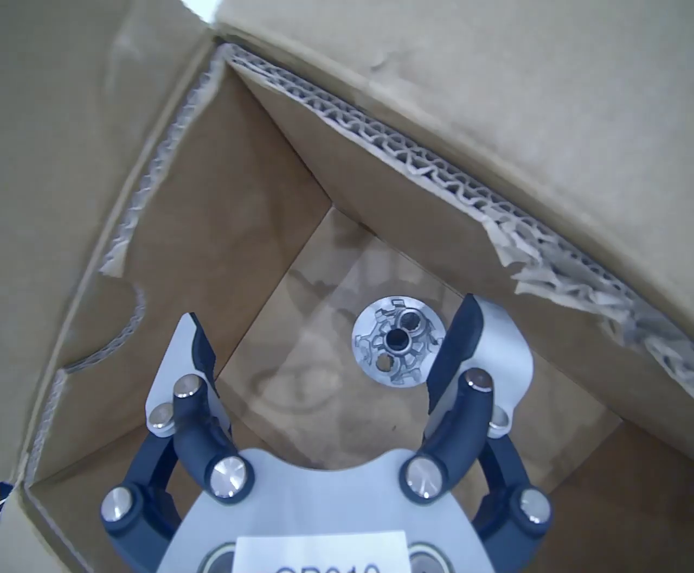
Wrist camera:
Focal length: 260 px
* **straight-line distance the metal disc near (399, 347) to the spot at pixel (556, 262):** 124 mm
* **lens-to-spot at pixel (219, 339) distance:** 210 mm
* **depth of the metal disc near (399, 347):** 177 mm
